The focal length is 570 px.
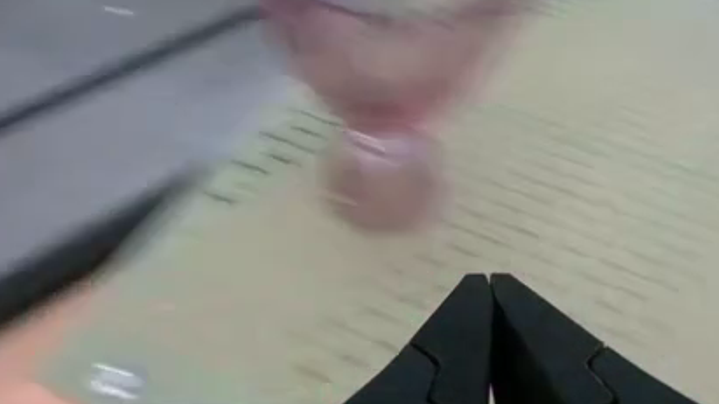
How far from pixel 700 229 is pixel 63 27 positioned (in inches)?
76.48

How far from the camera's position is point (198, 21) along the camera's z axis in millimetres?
1879

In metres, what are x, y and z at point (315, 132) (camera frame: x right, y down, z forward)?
(-0.030, -0.050, 0.412)

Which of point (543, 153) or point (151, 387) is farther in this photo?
point (543, 153)

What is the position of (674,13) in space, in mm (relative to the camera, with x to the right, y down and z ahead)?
(303, -183, 510)

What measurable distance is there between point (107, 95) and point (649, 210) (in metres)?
1.598

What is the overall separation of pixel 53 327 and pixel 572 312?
0.288 metres

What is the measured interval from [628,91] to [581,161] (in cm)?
9.8

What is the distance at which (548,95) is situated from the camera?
436 millimetres

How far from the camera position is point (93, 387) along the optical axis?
304 millimetres

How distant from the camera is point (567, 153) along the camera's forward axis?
398 mm

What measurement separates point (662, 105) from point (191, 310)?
0.377m

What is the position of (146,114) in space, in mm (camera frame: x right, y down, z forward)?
(-571, -238, 1616)

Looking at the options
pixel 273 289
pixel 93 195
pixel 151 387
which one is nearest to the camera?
pixel 151 387

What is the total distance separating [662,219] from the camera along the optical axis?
360mm

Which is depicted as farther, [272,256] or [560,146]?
[560,146]

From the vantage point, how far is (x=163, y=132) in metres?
1.578

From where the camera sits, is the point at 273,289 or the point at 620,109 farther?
the point at 620,109

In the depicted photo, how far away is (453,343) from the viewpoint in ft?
0.243

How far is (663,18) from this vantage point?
503 mm

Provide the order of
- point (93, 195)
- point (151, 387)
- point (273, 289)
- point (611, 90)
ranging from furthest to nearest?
point (93, 195), point (611, 90), point (273, 289), point (151, 387)

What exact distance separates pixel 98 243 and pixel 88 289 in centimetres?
2.6

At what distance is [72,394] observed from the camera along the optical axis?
30.2 centimetres
